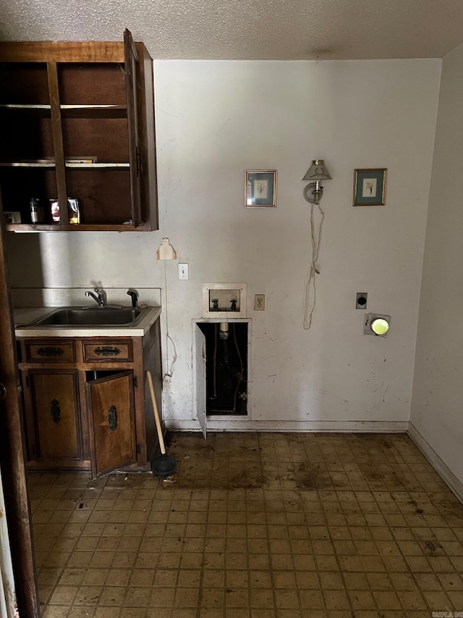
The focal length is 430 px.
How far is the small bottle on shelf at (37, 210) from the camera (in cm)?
253.7
